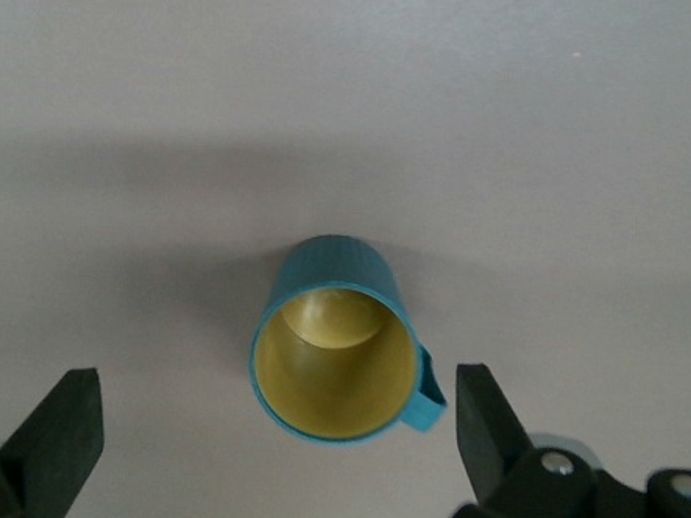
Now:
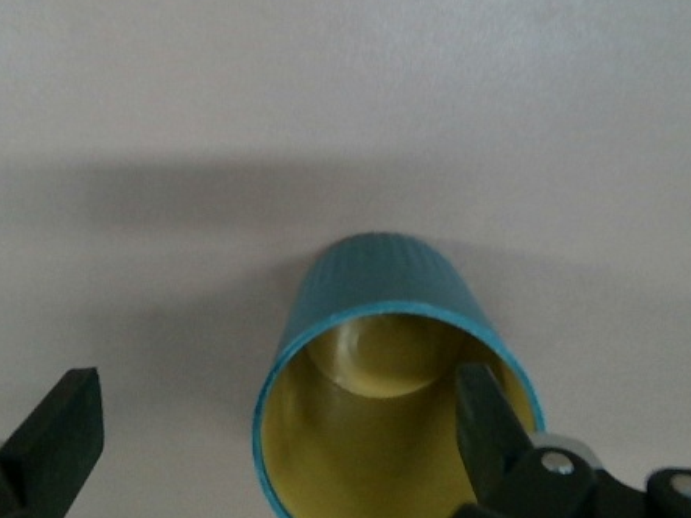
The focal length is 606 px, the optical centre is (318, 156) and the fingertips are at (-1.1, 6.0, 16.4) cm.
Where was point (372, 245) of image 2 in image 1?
[329, 243]
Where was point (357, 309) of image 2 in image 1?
[318, 286]
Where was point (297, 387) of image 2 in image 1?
[274, 335]
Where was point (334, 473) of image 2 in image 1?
[297, 389]
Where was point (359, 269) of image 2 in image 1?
[320, 258]
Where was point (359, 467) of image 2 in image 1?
[313, 387]
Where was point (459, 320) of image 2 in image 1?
[385, 300]
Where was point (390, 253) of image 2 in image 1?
[342, 249]
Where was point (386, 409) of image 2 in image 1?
[334, 355]
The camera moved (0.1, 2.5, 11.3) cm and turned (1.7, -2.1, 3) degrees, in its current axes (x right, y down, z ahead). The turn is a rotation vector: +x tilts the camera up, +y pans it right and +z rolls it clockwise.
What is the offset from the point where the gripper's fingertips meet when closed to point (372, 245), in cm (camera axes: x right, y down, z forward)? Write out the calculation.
Match in image 1: (329, 243)
Lens distortion: small, but the parallax is too slight for a reliable depth
Estimated depth ≈ 23.4 cm
Right of the camera = (x - centre x) × depth / focal length = (372 - 318) × 23.4 / 606 = 2.1 cm
Down from the camera = (y - centre y) × depth / focal length = (245 - 156) × 23.4 / 606 = 3.4 cm
From the fingertips = (right, down, depth) - fingertips = (2.1, 3.4, 23.4) - (-1.1, 6.0, 16.4) = (3.2, -2.6, 7.0) cm
Between the fingers? no
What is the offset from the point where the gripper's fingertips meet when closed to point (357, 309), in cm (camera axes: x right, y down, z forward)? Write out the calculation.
Match in image 1: (318, 286)
Lens distortion: small, but the parallax is too slight for a reliable depth
Estimated depth ≈ 16.5 cm
Right of the camera = (x - centre x) × depth / focal length = (357 - 318) × 16.5 / 606 = 1.1 cm
Down from the camera = (y - centre y) × depth / focal length = (309 - 156) × 16.5 / 606 = 4.2 cm
From the fingertips = (right, down, depth) - fingertips = (1.1, 4.2, 16.5) - (-1.1, 6.0, 16.4) = (2.2, -1.8, 0.1) cm
Between the fingers? maybe
